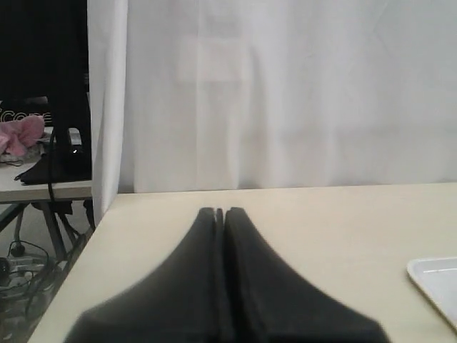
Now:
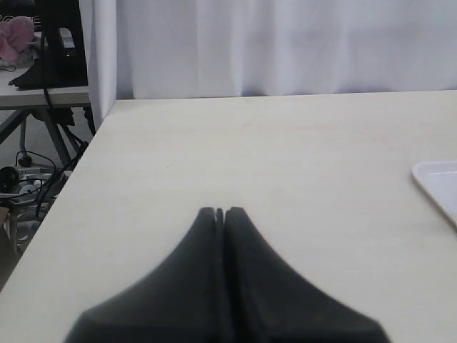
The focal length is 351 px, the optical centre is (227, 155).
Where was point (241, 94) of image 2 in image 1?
[238, 187]
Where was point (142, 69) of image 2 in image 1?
[144, 165]
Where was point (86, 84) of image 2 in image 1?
[90, 179]
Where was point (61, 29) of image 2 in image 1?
[70, 129]
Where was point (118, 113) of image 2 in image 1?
[119, 207]
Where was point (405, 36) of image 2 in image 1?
[388, 134]
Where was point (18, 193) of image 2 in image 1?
[7, 286]
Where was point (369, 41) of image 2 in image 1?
[355, 139]
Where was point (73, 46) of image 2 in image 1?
[80, 143]
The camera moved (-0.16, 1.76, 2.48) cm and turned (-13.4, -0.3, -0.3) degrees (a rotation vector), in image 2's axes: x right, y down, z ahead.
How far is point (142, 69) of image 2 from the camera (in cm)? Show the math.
In image 1: (144, 165)
Lens distortion: small
Without the rotation = (144, 165) rotated by (13.4, 0.3, 0.3) degrees = (144, 81)
Shift in y = 81 - 69 = 12 px
Pixels from centre = 81 - 155 = -74 px
Depth = (focal length * move down - pixels from centre * move ahead) / shift = (351 * 1.76 - (-74) * 2.48) / 12 = (617.76 - (-183.52)) / 12 = 801.28 / 12 = 66.8 cm
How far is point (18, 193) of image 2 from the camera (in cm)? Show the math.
In image 1: (7, 286)
Lens distortion: small
Without the rotation = (7, 286) rotated by (13.4, 0.3, 0.3) degrees = (21, 197)
Shift in y = 197 - 193 = 4 px, too small to triangulate
Depth ~ 145.5 cm
